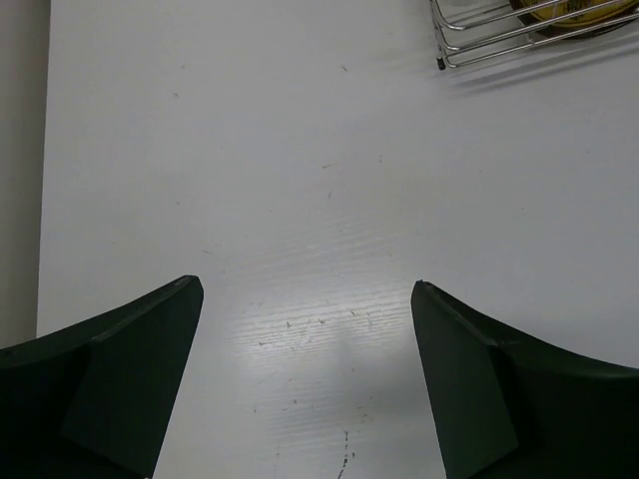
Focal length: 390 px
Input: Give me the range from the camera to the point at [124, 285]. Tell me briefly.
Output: Estimated at 34.4 cm.
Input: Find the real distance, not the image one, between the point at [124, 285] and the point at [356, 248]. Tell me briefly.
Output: Roughly 20.7 cm.
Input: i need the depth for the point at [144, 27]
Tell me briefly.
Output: 41.5 cm or so.
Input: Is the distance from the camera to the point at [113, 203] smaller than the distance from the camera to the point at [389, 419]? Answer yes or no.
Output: No.
